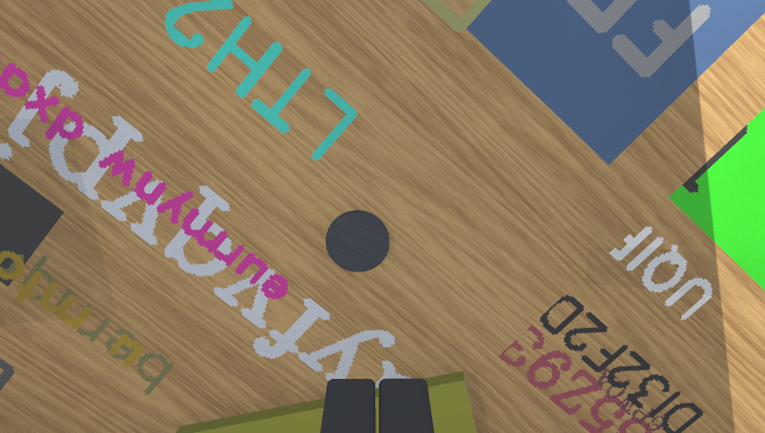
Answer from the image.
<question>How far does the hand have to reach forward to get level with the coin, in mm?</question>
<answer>86 millimetres in the pointing direction.</answer>
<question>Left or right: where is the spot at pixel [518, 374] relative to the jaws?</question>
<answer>Going by the photo, right.</answer>
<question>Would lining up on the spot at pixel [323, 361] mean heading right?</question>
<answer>No</answer>
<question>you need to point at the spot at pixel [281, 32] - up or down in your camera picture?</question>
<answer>That's a move up.</answer>
